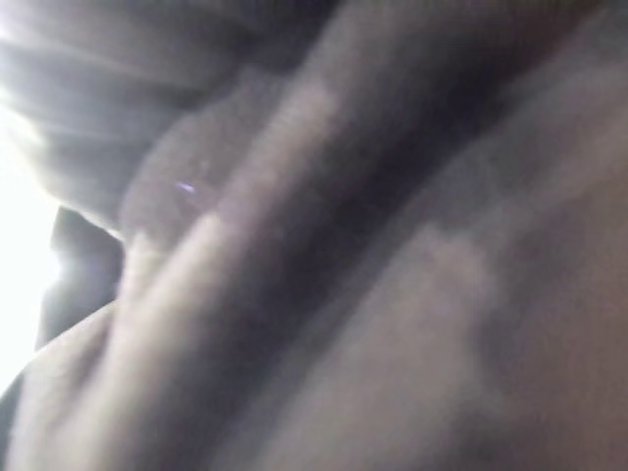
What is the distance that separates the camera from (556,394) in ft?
0.217

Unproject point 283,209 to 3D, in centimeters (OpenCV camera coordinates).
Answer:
(-0.4, -1.1, 8.4)

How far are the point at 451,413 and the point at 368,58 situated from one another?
0.293 feet

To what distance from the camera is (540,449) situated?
0.062 metres

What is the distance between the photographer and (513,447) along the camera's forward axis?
0.063 meters

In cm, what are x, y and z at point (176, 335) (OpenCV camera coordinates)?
(-3.3, 2.3, 8.4)

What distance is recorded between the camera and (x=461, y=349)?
77 millimetres

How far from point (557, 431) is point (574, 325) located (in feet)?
0.078

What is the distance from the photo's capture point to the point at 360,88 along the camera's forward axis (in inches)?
3.27

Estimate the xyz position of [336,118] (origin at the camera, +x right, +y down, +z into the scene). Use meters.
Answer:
(0.010, -0.035, 0.083)

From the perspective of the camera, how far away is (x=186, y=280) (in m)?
0.086

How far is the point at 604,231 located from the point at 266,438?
0.095 meters

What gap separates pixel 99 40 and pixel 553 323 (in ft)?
0.431

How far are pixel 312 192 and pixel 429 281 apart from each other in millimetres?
41

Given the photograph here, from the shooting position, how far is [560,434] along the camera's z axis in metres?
0.062

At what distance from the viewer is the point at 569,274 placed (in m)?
0.075

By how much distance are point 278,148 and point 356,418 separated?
0.231 feet

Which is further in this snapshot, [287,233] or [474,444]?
[287,233]

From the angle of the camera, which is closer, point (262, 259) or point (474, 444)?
point (474, 444)

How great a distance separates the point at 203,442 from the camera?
0.078m
